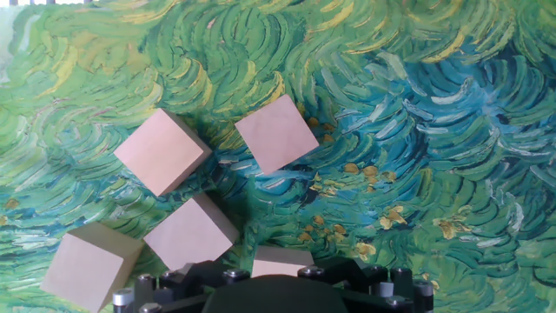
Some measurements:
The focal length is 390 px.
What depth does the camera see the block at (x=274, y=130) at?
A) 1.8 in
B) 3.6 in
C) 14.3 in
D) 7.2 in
C)

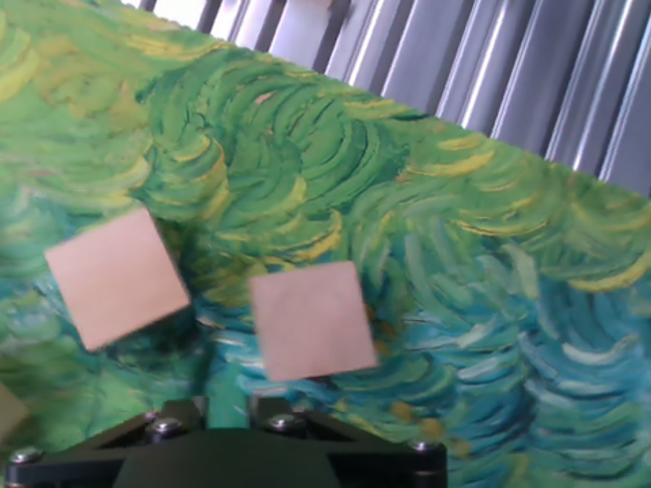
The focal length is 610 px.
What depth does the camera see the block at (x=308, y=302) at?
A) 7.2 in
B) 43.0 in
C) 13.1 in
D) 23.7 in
C)

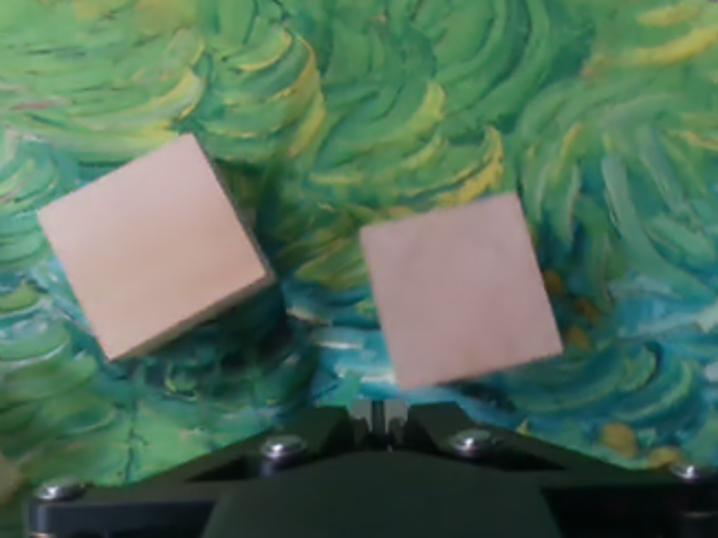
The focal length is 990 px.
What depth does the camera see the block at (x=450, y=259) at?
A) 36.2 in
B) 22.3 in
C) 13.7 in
C)

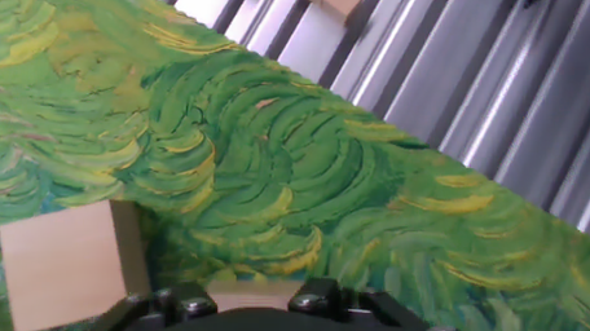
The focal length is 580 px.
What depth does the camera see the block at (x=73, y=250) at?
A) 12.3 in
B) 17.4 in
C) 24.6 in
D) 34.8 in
A)

